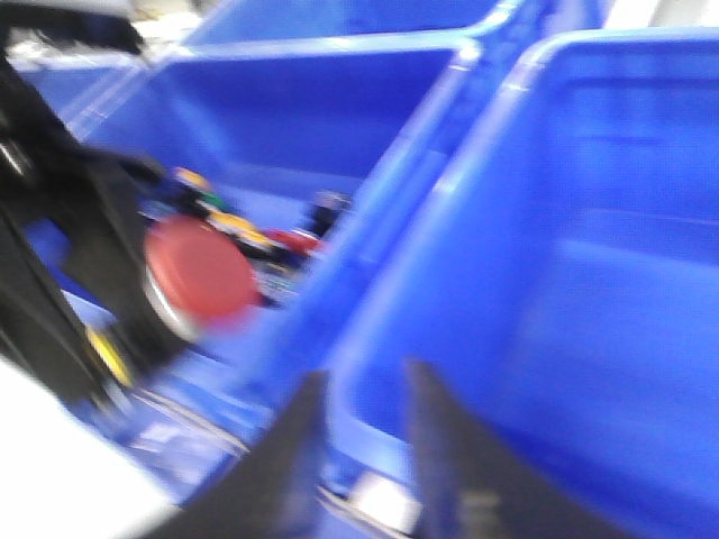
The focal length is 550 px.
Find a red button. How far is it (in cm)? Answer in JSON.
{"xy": [203, 274], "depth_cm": 17.9}
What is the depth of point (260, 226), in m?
0.614
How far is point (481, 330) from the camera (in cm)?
34.6
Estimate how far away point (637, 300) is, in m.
0.390
